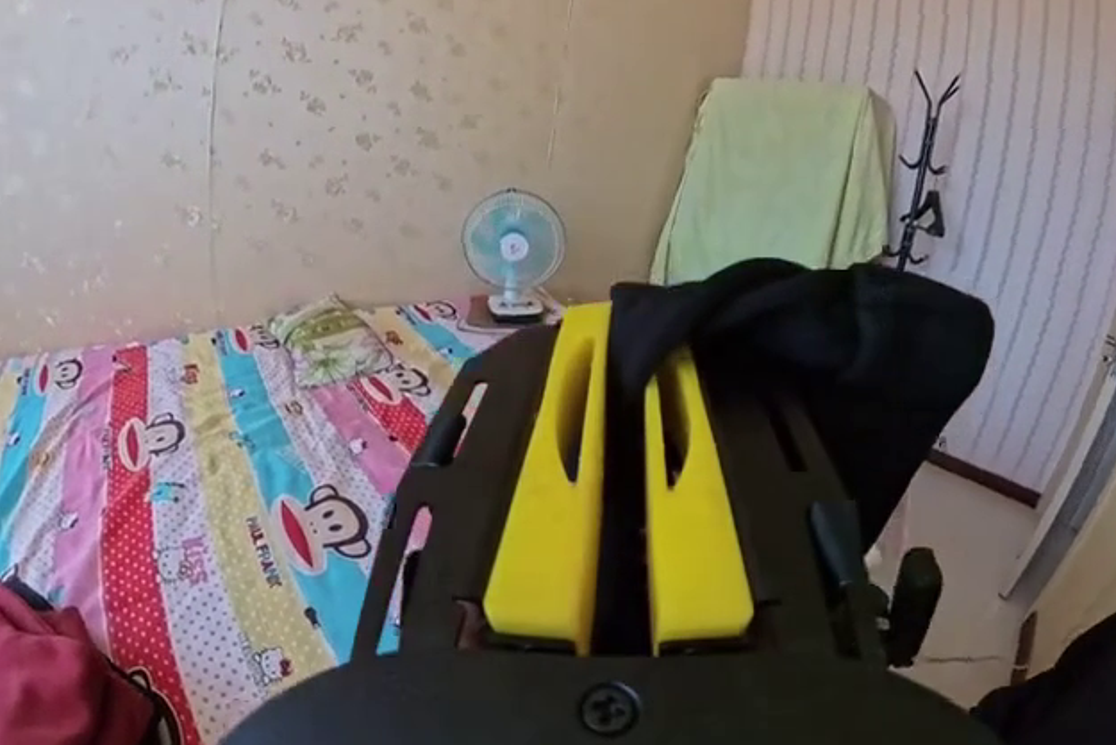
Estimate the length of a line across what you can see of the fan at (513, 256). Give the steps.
Actual size: about 31.8 cm
Edges: (466, 256), (561, 256)
Size in pixels = 561 - 466 = 95 px
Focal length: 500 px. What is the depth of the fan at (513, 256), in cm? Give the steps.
Depth = focal length * actual size / size in pixels = 500 * 31.8 / 95 = 167.4 cm
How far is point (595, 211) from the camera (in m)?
2.158
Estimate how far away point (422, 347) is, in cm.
139.8
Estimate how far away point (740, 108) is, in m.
2.221
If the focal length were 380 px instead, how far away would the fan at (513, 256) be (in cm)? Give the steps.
Depth = focal length * actual size / size in pixels = 380 * 31.8 / 95 = 127.2 cm
